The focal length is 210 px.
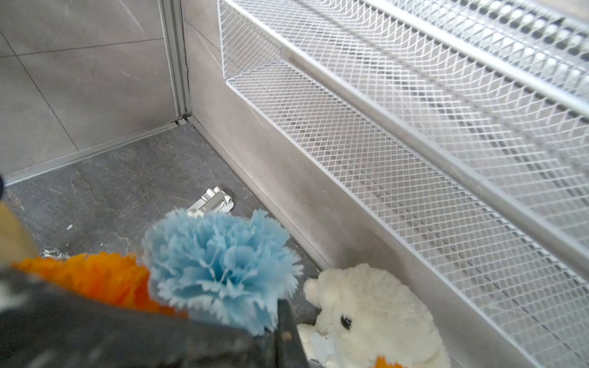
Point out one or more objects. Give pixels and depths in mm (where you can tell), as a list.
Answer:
- white plush toy [376,322]: 223 mm
- pale-blue carnation [219,260]
- orange carnation [94,276]

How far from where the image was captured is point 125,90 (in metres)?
0.50

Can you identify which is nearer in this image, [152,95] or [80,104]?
[80,104]

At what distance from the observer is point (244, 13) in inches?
7.07

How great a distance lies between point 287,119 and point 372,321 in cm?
21.8

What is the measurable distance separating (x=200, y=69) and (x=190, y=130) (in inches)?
5.96

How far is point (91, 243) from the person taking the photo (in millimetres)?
359

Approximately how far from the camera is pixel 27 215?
13.90 inches

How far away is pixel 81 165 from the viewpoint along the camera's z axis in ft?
1.43

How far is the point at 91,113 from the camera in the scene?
0.48 m

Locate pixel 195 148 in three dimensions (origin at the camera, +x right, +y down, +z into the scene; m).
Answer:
(-0.262, -0.088, 0.548)

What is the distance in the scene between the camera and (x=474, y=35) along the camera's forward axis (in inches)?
6.96

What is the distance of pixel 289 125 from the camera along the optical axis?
0.767 feet

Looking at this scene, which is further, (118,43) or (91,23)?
(118,43)

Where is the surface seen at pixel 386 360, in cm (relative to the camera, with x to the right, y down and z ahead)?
(9.0, 16.2, 21.6)

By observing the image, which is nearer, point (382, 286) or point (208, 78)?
point (382, 286)

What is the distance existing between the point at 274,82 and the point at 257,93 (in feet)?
0.11

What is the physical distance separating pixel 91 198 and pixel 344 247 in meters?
0.51
